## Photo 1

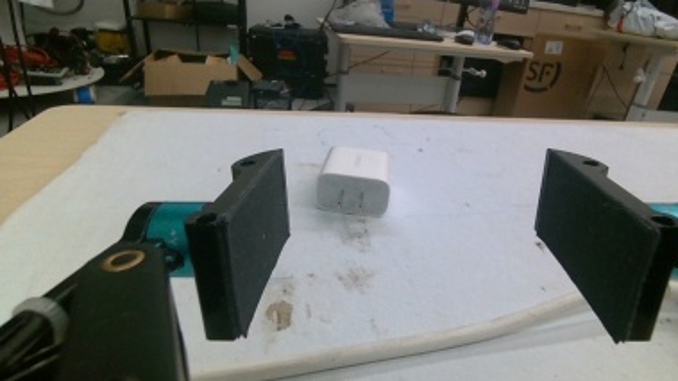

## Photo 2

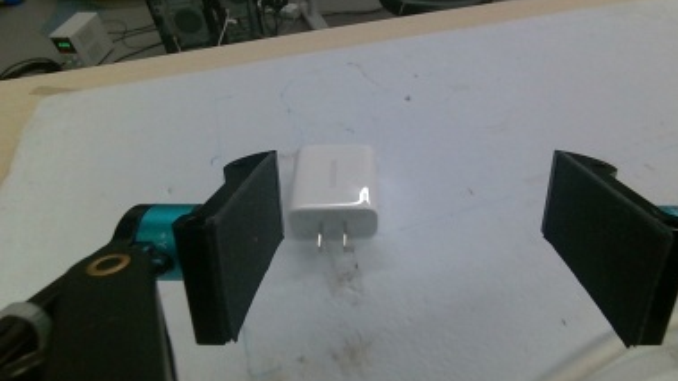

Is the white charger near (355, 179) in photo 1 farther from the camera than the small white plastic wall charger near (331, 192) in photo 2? Yes.
